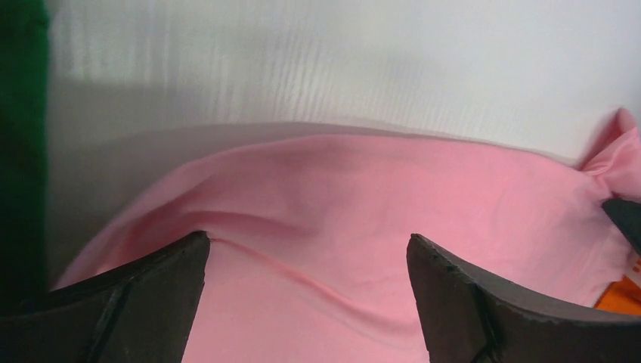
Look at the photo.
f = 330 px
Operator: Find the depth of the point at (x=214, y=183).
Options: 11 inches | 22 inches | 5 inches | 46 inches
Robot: 5 inches
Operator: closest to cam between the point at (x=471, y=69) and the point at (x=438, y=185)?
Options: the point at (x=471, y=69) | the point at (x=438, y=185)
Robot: the point at (x=471, y=69)
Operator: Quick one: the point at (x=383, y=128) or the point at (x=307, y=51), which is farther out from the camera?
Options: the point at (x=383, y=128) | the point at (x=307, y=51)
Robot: the point at (x=383, y=128)
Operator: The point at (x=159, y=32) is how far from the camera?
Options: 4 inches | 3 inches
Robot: 4 inches
